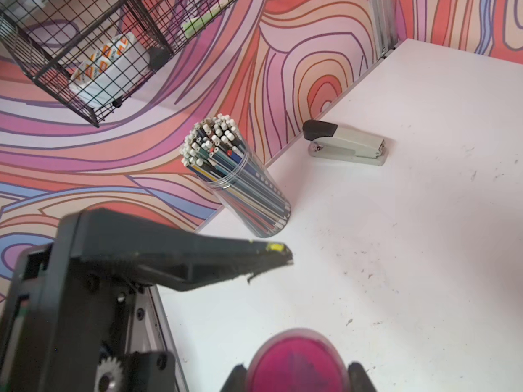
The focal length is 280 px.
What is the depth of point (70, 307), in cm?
10.5
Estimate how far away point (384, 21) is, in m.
0.614
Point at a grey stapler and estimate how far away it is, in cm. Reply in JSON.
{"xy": [337, 141], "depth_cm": 48.1}
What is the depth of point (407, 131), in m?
0.488
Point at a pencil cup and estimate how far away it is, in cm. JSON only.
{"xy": [248, 192], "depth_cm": 41.0}
